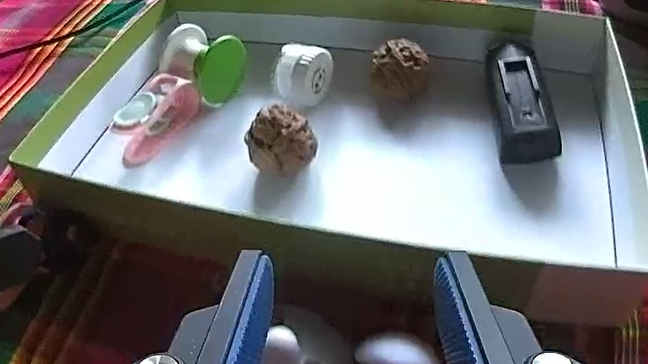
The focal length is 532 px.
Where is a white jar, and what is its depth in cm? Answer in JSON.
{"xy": [303, 73], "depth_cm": 23.5}
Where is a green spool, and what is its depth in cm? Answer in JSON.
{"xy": [206, 64], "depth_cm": 24.1}
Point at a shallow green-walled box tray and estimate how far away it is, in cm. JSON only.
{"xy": [353, 245], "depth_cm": 15.5}
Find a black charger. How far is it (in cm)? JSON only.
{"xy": [521, 103], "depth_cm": 21.4}
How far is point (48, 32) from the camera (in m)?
0.340
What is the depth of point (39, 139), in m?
0.203
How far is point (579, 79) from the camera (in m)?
0.253
